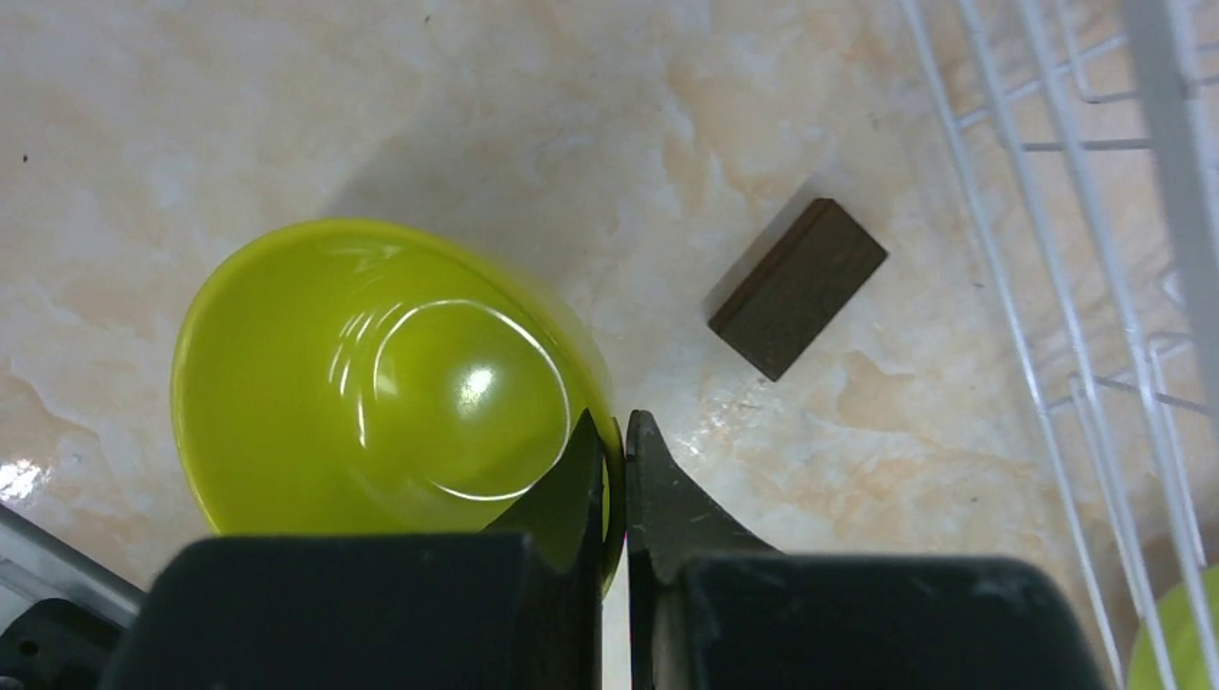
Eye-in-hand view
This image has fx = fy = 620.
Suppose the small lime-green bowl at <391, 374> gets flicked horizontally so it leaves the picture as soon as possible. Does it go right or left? left
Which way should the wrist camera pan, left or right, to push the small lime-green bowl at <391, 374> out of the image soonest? right
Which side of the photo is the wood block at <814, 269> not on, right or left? left
